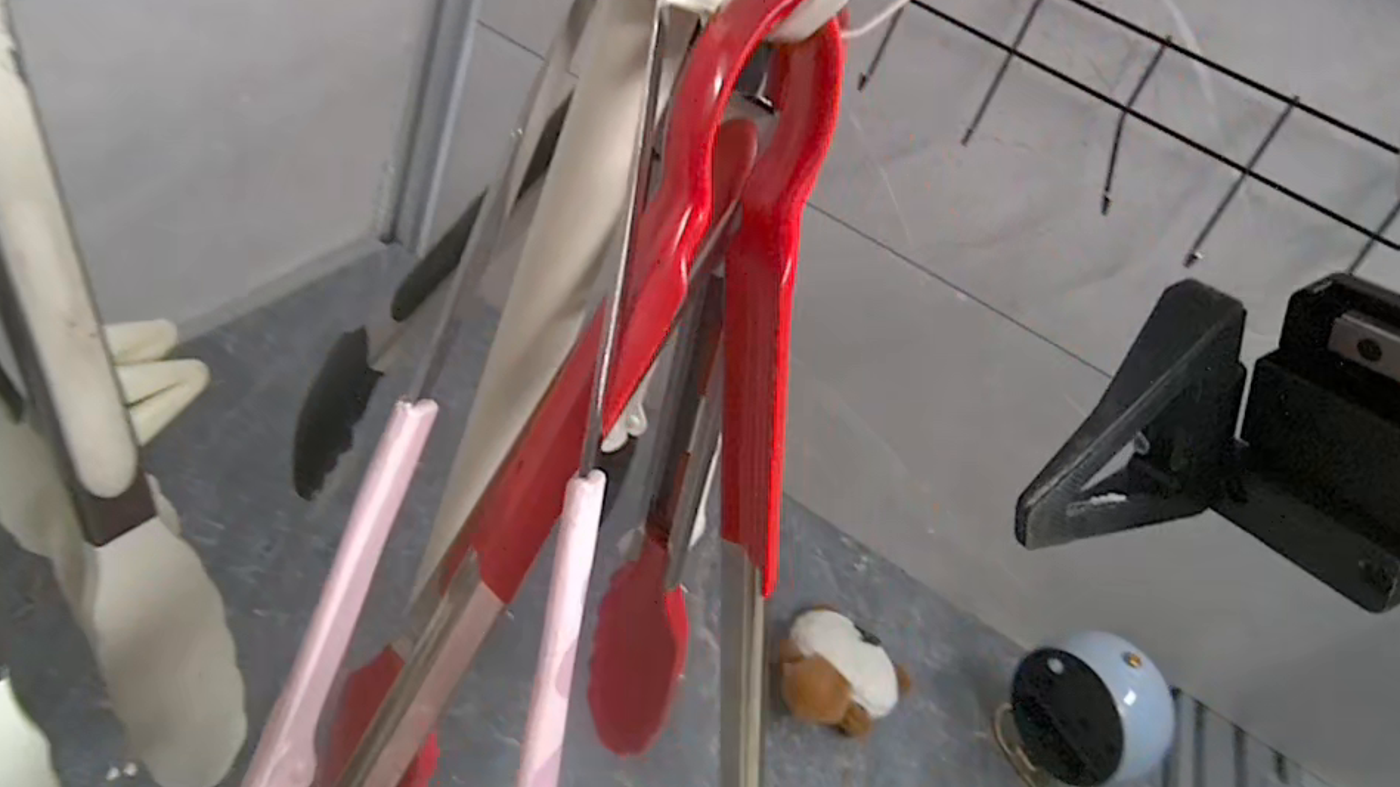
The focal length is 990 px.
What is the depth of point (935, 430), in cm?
75.6
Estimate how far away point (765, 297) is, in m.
0.198
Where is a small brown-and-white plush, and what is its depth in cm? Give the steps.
Pixel: (839, 679)
Endpoints: (804, 720), (868, 632)
Apparent span = √((868 − 804)² + (720 − 632)²) = 109 px
Real span ≈ 6.6 cm
Distance = focal length × real span / apparent span = 990 × 6.6 / 109 = 59.9 cm
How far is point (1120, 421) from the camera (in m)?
0.254
